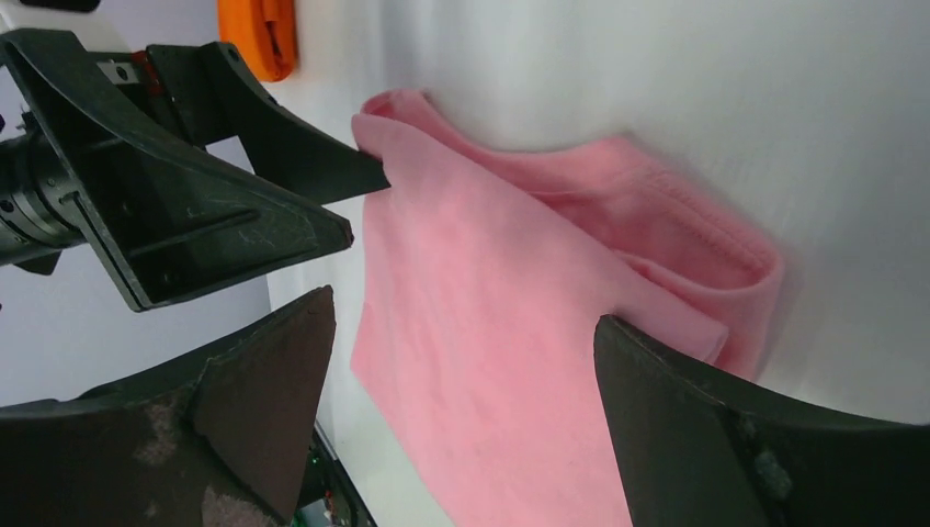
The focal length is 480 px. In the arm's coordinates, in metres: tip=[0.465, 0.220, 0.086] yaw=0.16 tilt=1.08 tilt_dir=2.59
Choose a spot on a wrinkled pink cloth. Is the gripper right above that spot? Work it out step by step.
Wrinkled pink cloth: pixel (524, 242)
Spot straight below the gripper: (557, 293)
Gap right in the image ≈ -0.019 m
Gap up in the image ≈ 0.015 m
Image right, in the arm's axes = (cos(yaw), sin(yaw)) = (cos(0.16), sin(0.16)) = (0.987, 0.159)
Image up, in the arm's axes = (-sin(yaw), cos(yaw)) = (-0.159, 0.987)
Move = gap right × image right + gap up × image up = -0.019 × (0.987, 0.159) + 0.015 × (-0.159, 0.987) = (-0.021, 0.012) m
Target = tip + move = (0.465, 0.220) + (-0.021, 0.012) = (0.444, 0.232) m
Distance to move = √((-0.021)² + 0.012²) = 0.024 m
Lined up (within 0.02 m)? 0.024 ≥ 0.02, so no
